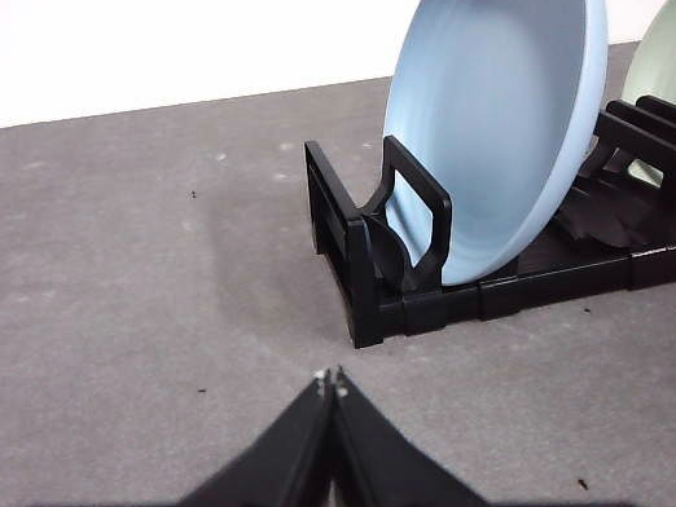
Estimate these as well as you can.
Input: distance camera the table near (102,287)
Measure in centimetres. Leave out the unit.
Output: 38.0
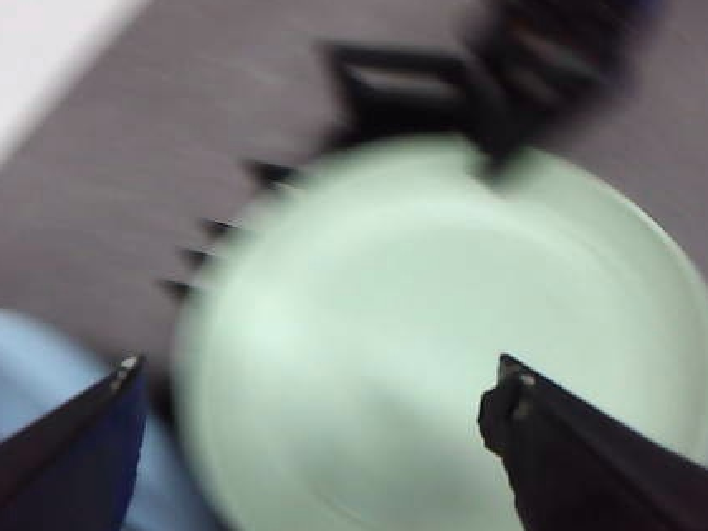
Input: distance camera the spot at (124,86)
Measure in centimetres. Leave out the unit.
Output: 76.9
